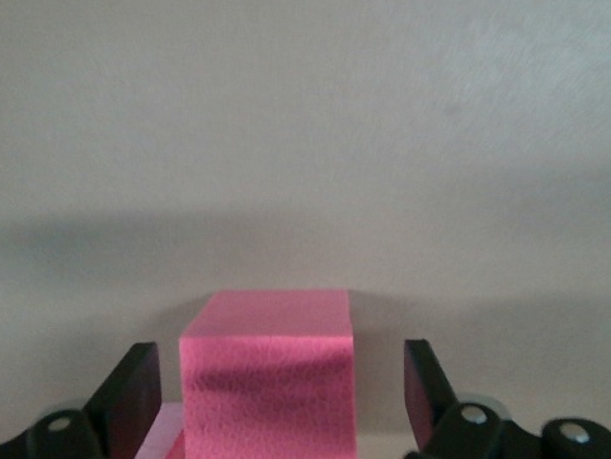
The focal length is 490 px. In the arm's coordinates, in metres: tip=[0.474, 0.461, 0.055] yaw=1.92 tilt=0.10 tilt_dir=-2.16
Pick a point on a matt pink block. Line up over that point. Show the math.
Matt pink block: pixel (266, 355)
Going straight down, the gripper lands at: (283, 352)
Error right in the image ≈ -0.005 m
Error up in the image ≈ 0.002 m
Image right, in the arm's axes = (cos(yaw), sin(yaw)) = (cos(1.92), sin(1.92)) = (-0.342, 0.940)
Image up, in the arm's axes = (-sin(yaw), cos(yaw)) = (-0.940, -0.342)
Move = error right · image right + error up · image up = -0.005 · (-0.342, 0.940) + 0.002 · (-0.940, -0.342) = (0.000, -0.005) m
Goal = tip + move = (0.474, 0.461) + (0.000, -0.005) = (0.474, 0.456) m
Distance to move = √(0.000² + (-0.005)²) = 0.005 m
Lined up before the move (within 0.02 m)? 0.005 < 0.02, so yes
